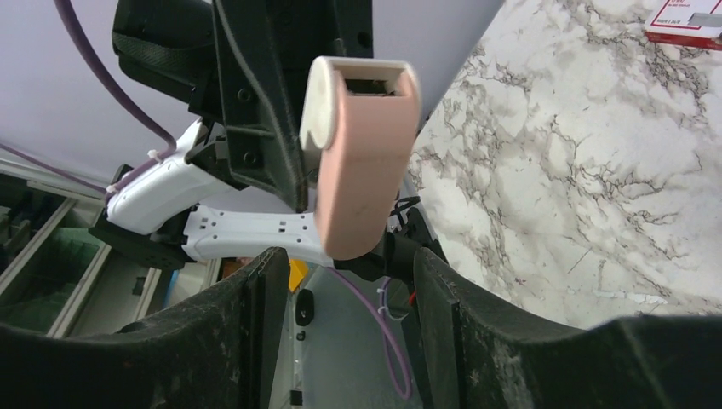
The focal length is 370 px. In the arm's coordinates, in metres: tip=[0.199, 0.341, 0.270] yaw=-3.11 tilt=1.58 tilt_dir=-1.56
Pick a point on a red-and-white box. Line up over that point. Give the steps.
Red-and-white box: at (670, 29)
Where the gripper would land: (680, 362)
Offset right in the image ≈ 0.128 m, after correcting for the viewing angle (in raw pixels, the point is left of the landing spot)
Offset up in the image ≈ 0.227 m
Image right, in the arm's axes = (cos(yaw), sin(yaw)) = (cos(-3.11), sin(-3.11)) = (-1.000, -0.032)
Image up, in the arm's axes = (-sin(yaw), cos(yaw)) = (0.032, -1.000)
Move = offset right * image right + offset up * image up = 0.128 * (-1.000, -0.032) + 0.227 * (0.032, -1.000) = (-0.121, -0.231) m
New position = tip + move = (0.199, 0.341) + (-0.121, -0.231) = (0.078, 0.110) m
Length of the move = sqrt((-0.121)^2 + (-0.231)^2) = 0.261 m
Already lined up (within 0.02 m)? 0.261 >= 0.02, so no
